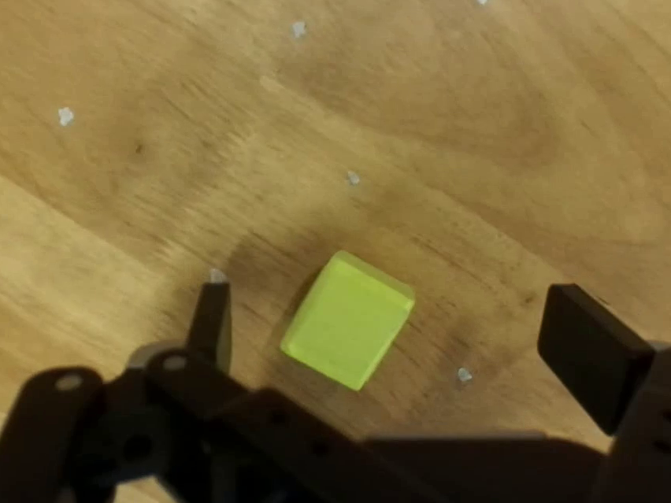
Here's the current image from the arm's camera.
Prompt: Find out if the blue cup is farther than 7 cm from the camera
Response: I can't tell, because I don't see any blue cup.

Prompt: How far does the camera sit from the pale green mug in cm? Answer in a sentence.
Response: I don't see the pale green mug anywhere in the frame.

Prompt: is the camera less than 10 cm away from the yellow block
Response: no

Prompt: I'd like the distance from the camera to the surface at (573, 390). Use cm. Tell me briefly.
Response: 14.9 cm, roughly.

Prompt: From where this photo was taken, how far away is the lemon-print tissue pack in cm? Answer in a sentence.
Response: The camera can't see the lemon-print tissue pack from here.

Prompt: Are the camera and the surface at (298, 302) less than 11 cm apart?
Response: no

